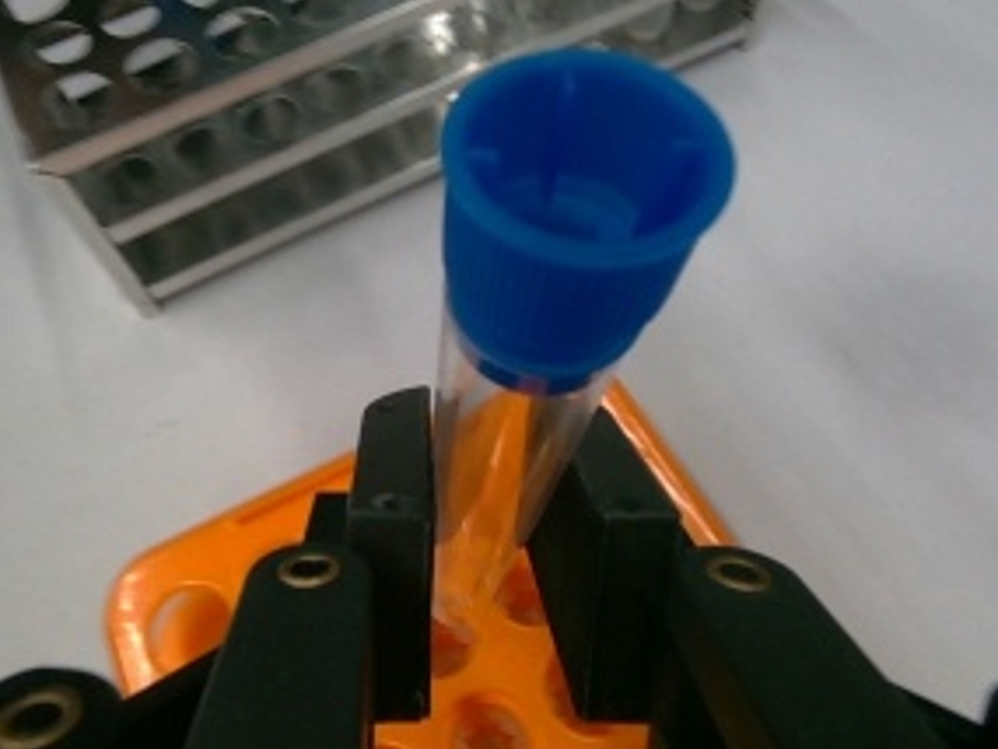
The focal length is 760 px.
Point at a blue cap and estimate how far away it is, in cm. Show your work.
Location: (586, 141)
Opposite edges: (471, 346), (645, 63)
Span in the image = sqrt((645 - 471)**2 + (346 - 63)**2) = 332 px
Physical span ~ 2.1 cm
Depth = focal length * physical span / span in the image = 760 * 2.1 / 332 = 4.8 cm
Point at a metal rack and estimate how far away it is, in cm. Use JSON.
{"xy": [229, 96], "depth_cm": 19.9}
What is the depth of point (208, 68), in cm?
19.9
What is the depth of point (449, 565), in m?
0.09
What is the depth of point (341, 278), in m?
0.25
